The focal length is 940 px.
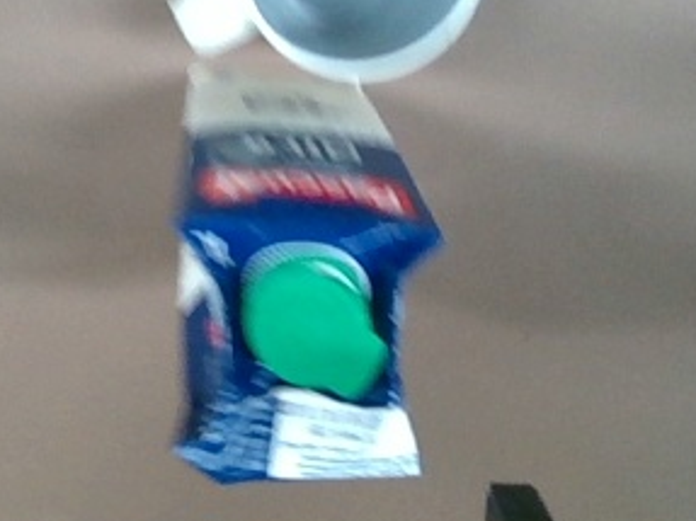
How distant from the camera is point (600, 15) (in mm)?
414

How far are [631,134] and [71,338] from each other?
27.8cm

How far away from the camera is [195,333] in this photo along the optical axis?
25.5 centimetres

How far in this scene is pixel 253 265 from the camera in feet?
0.754

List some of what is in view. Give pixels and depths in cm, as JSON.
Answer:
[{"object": "milk", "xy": [299, 323], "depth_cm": 22.9}]

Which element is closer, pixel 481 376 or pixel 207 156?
pixel 207 156

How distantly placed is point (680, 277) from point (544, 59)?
131 mm

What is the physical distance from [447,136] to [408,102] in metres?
0.024

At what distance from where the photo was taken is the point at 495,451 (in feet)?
1.626

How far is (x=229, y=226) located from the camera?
0.232 metres

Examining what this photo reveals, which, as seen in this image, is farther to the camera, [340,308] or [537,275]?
[537,275]

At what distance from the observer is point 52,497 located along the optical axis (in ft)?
1.565

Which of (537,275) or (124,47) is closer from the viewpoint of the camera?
(124,47)

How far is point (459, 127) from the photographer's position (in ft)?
1.399

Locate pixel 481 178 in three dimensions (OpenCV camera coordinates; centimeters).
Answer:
(6.0, -3.9, 43.7)

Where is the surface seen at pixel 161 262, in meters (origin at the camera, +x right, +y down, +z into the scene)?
(-0.087, 0.001, 0.435)

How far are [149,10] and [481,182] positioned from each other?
0.169 meters

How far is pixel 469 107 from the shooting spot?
0.423 m
